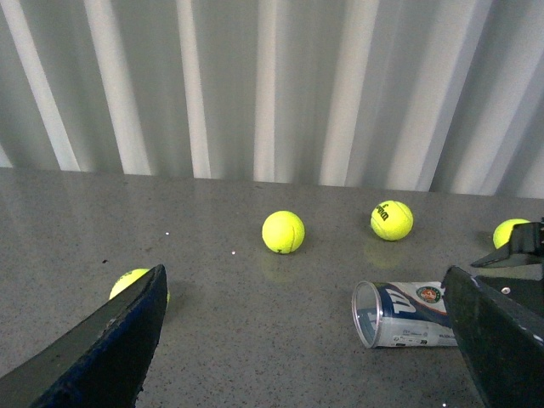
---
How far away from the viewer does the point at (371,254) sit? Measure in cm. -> 55.8
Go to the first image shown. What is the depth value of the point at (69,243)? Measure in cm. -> 53.9
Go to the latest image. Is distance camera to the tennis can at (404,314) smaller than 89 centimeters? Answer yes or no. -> yes
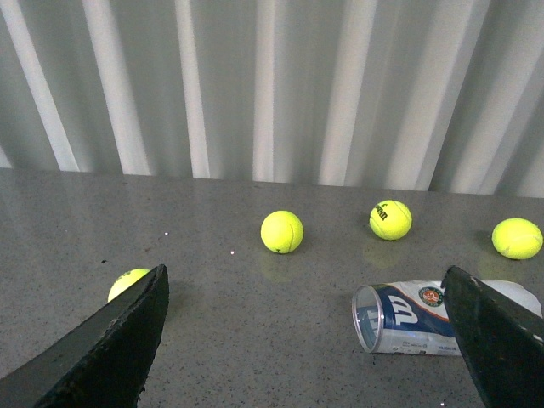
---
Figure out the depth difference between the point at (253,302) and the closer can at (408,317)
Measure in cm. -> 9.0
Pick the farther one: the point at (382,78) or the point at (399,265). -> point at (382,78)
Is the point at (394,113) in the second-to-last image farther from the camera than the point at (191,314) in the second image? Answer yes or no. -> yes
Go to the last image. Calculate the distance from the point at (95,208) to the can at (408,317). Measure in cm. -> 55.7
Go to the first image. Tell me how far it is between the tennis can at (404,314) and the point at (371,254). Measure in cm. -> 19.6
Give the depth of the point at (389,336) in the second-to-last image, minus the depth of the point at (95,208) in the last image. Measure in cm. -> -25.9
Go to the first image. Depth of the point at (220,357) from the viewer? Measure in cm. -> 38.0
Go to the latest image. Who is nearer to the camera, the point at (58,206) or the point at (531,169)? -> point at (58,206)
